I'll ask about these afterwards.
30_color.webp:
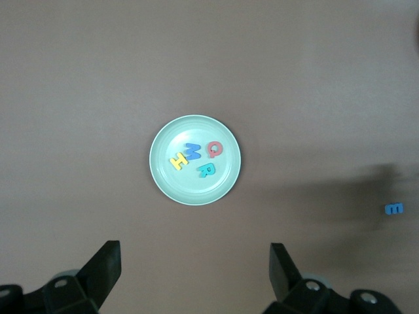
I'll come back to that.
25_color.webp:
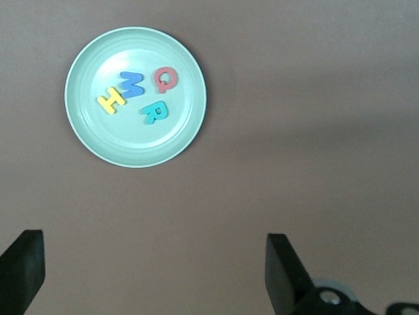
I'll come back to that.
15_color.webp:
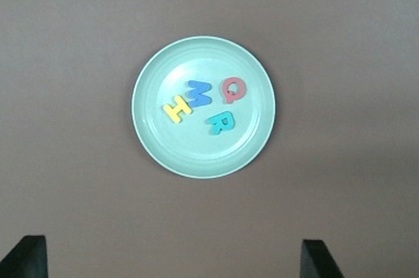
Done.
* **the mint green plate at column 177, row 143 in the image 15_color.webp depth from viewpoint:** 62.4 cm
